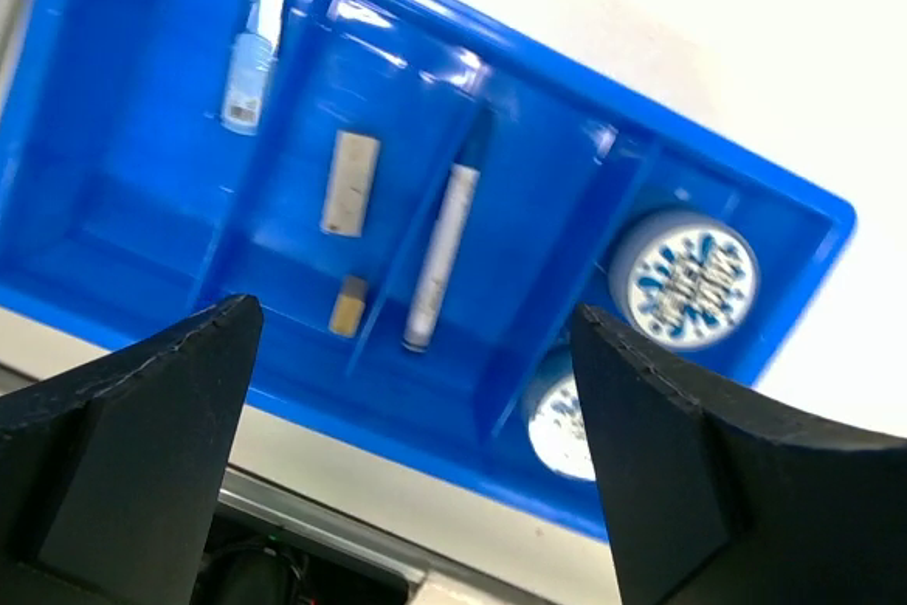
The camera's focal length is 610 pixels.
(1) The grey block at (351, 182) — how far ahead of the fingertips along the approach axis?
Solution: 0.145 m
(2) left or right to line up w/ the whitish stick?
Solution: left
(3) The tan block at (348, 306) on the left side of the tool? Write 1 for yes and 0 for no.
Solution: 1
(4) Is the blue tray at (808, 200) or the tape rolls nearer my end effector?
Solution: the tape rolls
(5) What's the straight-line gap from fingertip to the white pen?
Solution: 0.180 m
(6) need to line the fingers up with the grey block at (351, 182), which way, left or right?
Solution: left
